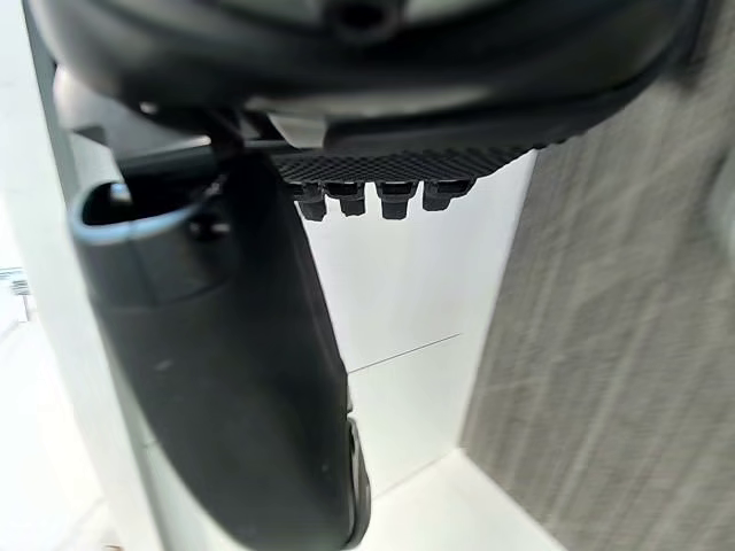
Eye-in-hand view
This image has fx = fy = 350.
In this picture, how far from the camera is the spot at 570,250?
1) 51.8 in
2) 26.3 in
2

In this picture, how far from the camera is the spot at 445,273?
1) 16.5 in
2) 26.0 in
2

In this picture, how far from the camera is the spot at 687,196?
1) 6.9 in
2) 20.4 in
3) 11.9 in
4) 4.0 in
2

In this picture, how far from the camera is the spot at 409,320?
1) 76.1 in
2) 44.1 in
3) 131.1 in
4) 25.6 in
4

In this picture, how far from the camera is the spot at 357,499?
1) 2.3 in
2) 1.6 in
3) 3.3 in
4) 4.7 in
3

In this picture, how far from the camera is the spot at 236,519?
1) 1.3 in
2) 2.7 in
2

